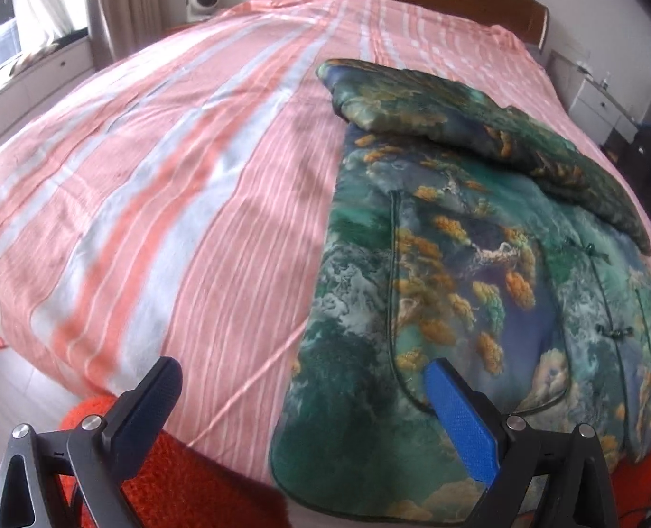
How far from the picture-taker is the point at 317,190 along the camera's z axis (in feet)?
0.79

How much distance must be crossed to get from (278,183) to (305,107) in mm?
153

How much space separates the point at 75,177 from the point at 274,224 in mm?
234

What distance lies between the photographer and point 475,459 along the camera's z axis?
63mm

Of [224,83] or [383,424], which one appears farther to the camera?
[224,83]

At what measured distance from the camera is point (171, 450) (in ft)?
0.40

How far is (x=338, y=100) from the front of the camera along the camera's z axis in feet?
0.93

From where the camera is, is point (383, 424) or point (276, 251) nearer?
point (383, 424)

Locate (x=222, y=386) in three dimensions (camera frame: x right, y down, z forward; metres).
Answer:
(-0.058, 0.069, 0.150)

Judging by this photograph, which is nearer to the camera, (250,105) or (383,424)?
(383,424)

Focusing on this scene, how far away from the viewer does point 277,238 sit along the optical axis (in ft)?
0.68

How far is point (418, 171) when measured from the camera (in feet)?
0.76

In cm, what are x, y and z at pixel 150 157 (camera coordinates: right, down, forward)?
(-17.5, -11.3, 25.0)

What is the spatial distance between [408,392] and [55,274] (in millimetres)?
259

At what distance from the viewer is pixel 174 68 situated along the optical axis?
42.1cm

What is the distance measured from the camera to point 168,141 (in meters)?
0.27

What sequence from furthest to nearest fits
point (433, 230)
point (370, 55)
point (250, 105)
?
point (370, 55)
point (250, 105)
point (433, 230)

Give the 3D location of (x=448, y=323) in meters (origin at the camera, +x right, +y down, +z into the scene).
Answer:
(0.071, 0.033, 0.157)

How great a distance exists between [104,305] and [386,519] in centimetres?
21.6

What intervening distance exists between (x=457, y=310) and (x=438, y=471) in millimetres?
92

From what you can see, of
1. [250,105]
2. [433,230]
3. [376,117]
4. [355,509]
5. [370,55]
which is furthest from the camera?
[370,55]

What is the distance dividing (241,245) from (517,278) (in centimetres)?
20.1

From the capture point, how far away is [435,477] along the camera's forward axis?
0.367 feet
